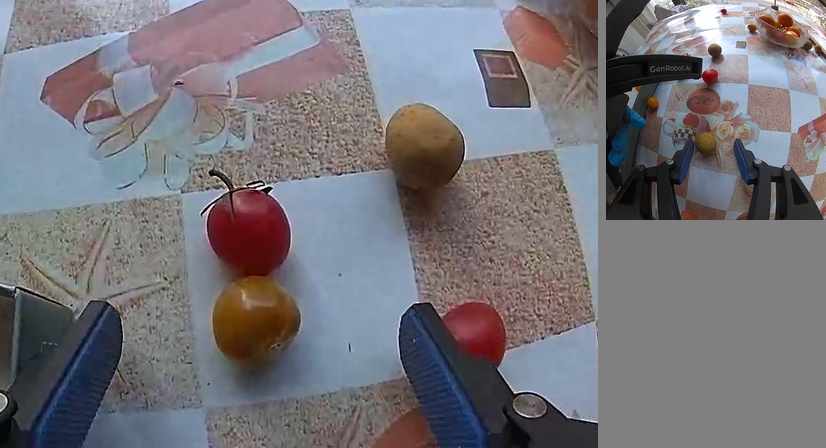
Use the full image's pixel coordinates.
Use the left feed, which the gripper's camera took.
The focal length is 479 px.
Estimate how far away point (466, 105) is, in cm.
15.4
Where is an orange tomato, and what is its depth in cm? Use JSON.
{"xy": [255, 320], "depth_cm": 11.1}
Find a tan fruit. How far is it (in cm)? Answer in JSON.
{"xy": [421, 146], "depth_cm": 12.7}
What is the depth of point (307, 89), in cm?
15.5
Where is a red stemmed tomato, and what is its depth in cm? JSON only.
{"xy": [247, 228], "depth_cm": 12.1}
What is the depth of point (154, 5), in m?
0.166
